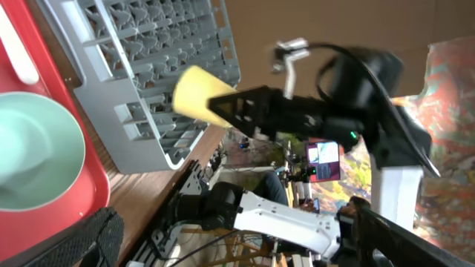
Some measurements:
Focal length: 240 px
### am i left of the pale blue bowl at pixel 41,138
No.

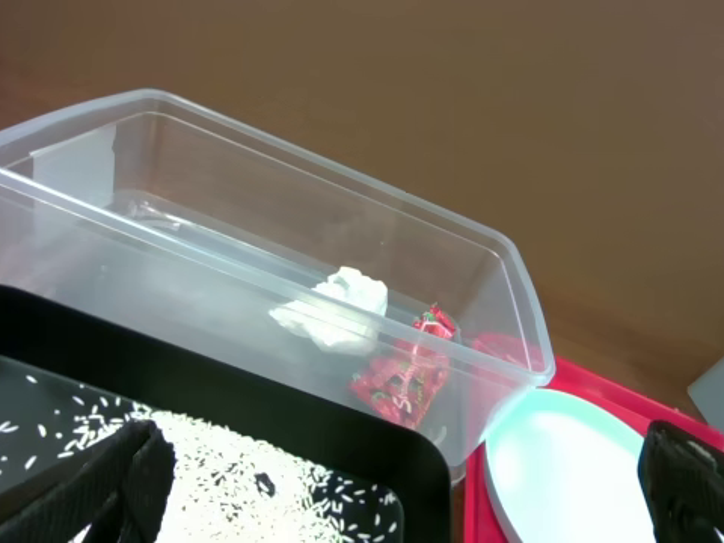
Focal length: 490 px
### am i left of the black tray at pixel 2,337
No.

